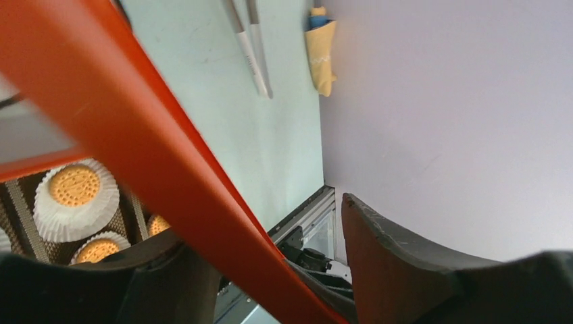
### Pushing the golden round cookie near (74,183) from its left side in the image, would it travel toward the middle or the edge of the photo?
the middle

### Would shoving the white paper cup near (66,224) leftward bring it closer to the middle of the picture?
no

